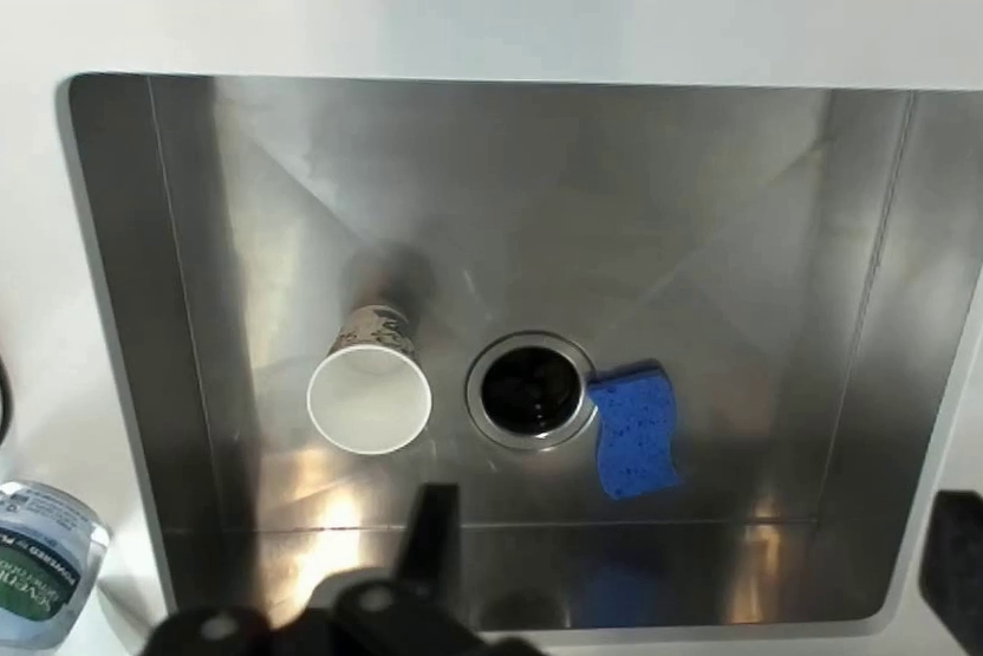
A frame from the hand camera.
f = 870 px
the blue sponge grip opening	6.5cm.
nearest pick (the blue sponge, the cup)	The cup.
